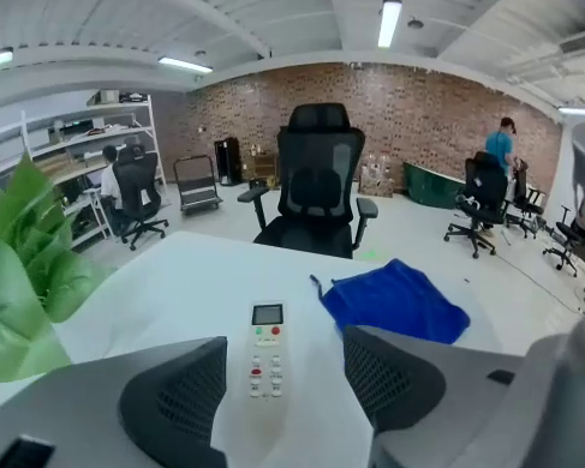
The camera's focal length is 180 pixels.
**Question:** The remote control at x=267, y=349: how much farther than pixel x=322, y=385? In centimeters, please.
**Answer:** 3.1

**Question:** Which is the closer of the two, pixel x=160, y=313 or pixel x=150, y=130?
**Answer:** pixel x=160, y=313

**Question:** Compare the depth of pixel x=388, y=255 and pixel x=387, y=228; which is closer to the camera?
**Answer:** pixel x=388, y=255

**Question:** Quick one: depth of pixel x=309, y=382? In centimeters, please.
**Answer:** 12.9

**Question:** How far into the scene is pixel x=401, y=217, counting from the camera? In centimeters, please.
**Answer:** 237.3

